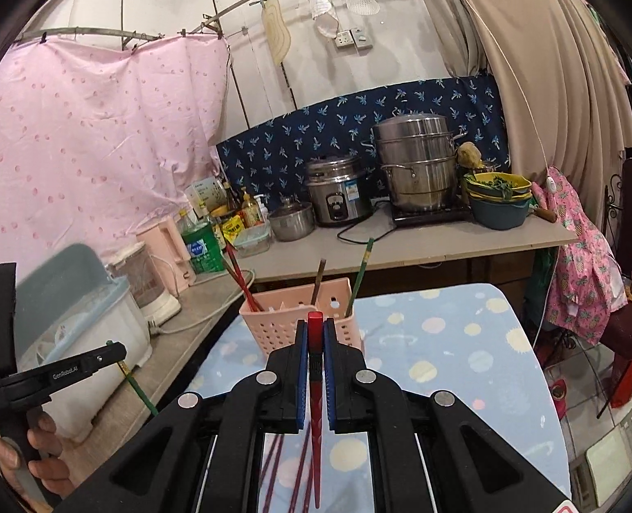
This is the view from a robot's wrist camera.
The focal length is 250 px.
### Where along the depth axis is the surface at (x=192, y=214), counting from the camera?
It's roughly 1115 mm from the lens.

### What's the camera's distance to the surface at (x=450, y=381)?
Its depth is about 320 mm.

### What's the depth of the surface at (x=160, y=119) in this frame?
The camera is 859 mm from the surface at (x=160, y=119).

### distance the surface at (x=450, y=381) and the surface at (x=289, y=119)
Approximately 1187 mm.

### Which is nearer to the camera, would you say: the surface at (x=157, y=260) or the surface at (x=289, y=119)?
The surface at (x=157, y=260), by the look of it.

### The surface at (x=369, y=138) vs the surface at (x=406, y=296): how much deeper into the scene is the first?
About 488 mm further away.

### For the log: distance between the surface at (x=406, y=296) and the surface at (x=192, y=214)?
1025 mm or so.

